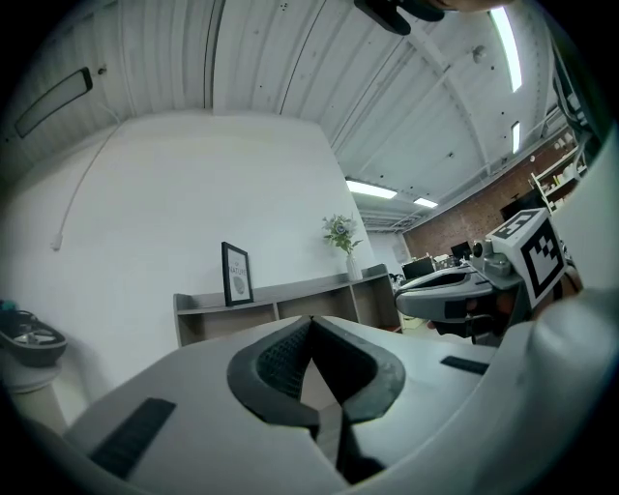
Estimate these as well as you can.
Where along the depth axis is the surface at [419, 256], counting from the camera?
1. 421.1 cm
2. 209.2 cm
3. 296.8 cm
1
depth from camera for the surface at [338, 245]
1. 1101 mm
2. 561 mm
2
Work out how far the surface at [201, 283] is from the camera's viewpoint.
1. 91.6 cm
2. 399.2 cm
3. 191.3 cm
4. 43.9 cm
4
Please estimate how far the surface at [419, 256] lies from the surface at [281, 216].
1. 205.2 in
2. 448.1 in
1
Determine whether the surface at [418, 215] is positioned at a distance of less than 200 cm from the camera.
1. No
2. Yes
1
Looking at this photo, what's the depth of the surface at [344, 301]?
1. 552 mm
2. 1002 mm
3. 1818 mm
1
